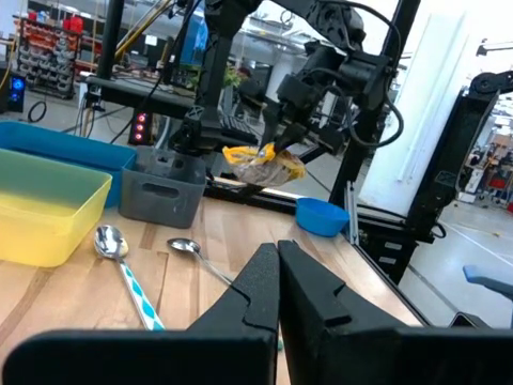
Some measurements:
What's the span of the yellow food packet located at (261, 165) along its longest direction? -> It's 121 millimetres long.
